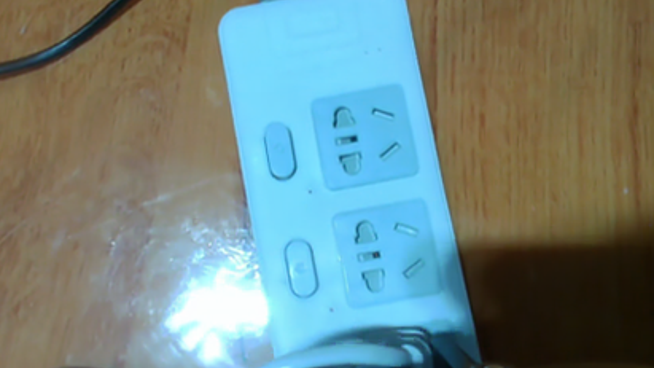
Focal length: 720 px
Measured from the camera, pixel column 500, row 228 is 0.28 m away.
The z-distance from the camera to pixel column 83, row 348 is 0.28 m.
From where the picture was taken, pixel column 295, row 182 is about 0.25 m away.
The camera is separated from pixel column 237, row 330 by 0.28 m.
The estimated depth of pixel column 285, row 62 from the camera is 0.26 m.
Seen from the camera, pixel column 69, row 287 lies at a depth of 0.28 m.
The distance between the camera and pixel column 525, row 83 comes out to 0.29 m.
